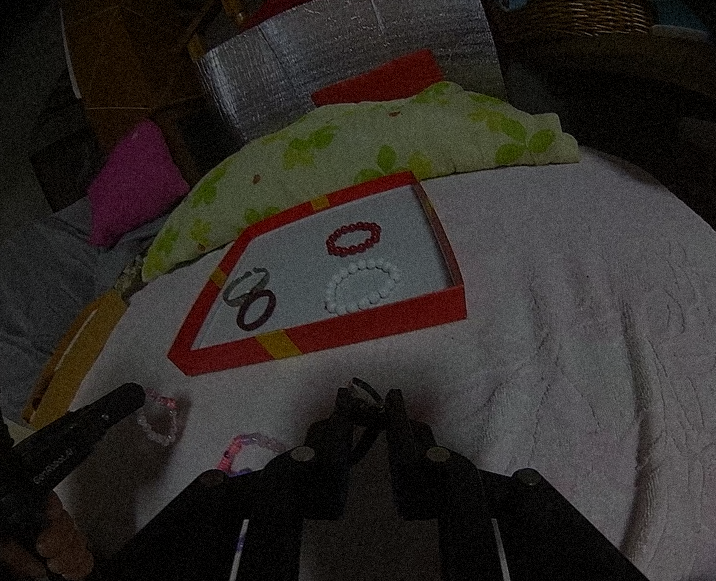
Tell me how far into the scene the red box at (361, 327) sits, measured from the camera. Roughly 0.201 m from the viewpoint.
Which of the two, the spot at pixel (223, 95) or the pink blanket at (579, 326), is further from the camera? The spot at pixel (223, 95) is further away.
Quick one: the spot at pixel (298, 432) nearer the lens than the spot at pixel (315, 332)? Yes.
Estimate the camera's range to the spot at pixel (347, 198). Somewhere near 0.413 m.
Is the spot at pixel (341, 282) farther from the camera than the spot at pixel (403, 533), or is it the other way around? The more distant is the spot at pixel (341, 282).
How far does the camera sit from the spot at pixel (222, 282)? The depth is 0.353 m.
